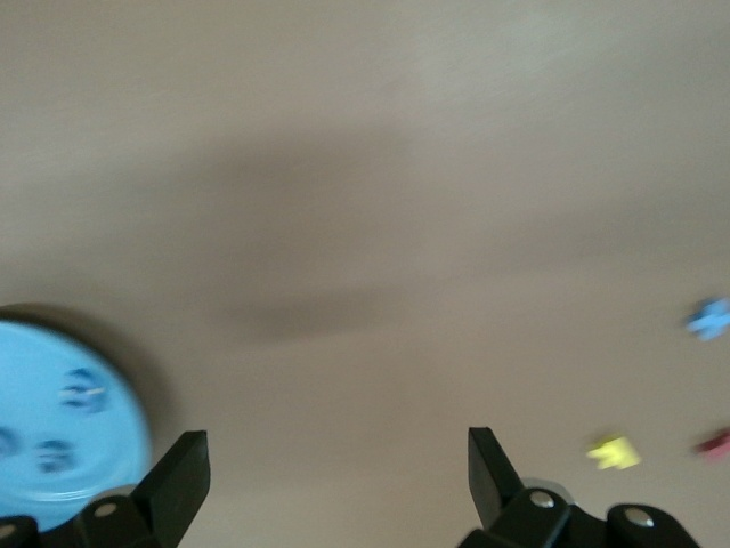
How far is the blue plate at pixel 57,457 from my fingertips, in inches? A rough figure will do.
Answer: The gap is 13 in.
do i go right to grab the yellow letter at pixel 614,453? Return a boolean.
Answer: True
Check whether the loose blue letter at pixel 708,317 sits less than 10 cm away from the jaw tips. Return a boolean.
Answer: False
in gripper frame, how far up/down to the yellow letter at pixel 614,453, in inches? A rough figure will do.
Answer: It's 4 in down in the gripper's frame.
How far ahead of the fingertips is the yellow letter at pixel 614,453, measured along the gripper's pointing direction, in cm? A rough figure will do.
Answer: Looks like 19 cm.
